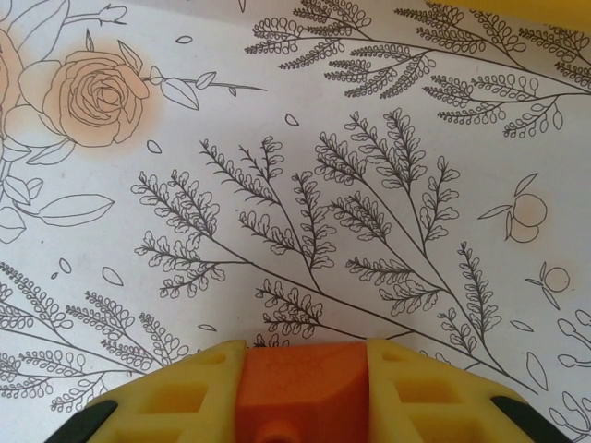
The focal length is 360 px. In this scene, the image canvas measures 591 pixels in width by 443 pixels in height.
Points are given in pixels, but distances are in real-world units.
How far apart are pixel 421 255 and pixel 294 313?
3.8 cm

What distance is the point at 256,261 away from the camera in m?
0.097

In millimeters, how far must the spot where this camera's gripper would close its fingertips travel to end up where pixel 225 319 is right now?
23

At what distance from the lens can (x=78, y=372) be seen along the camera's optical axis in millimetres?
98

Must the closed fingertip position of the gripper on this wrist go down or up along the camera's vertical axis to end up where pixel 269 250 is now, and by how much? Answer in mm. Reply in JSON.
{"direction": "up", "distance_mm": 28}

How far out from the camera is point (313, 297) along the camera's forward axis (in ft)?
0.320

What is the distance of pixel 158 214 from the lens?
0.097 m

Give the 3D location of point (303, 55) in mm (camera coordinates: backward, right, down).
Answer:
(-96, 1, -44)

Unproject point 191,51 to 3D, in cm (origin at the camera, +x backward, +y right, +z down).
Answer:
(-9.6, -2.9, -4.6)

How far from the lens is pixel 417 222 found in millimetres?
97

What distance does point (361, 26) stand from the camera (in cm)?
9.6

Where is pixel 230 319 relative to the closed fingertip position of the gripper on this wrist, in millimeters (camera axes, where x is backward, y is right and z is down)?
(-4, -20, -9)

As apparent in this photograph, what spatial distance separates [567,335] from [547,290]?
1.4 cm

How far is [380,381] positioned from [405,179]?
51mm

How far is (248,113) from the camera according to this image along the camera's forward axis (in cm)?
9.7

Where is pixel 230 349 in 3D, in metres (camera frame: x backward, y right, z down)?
(-0.086, -0.016, 0.030)

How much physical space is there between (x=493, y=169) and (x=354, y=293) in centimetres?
5.0

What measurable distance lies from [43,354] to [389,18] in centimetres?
13.1

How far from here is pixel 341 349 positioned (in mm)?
91

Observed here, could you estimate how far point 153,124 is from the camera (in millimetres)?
97

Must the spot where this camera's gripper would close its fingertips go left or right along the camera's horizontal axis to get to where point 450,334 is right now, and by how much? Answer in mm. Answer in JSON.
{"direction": "right", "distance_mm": 40}

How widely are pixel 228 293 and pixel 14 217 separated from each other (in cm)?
6.2
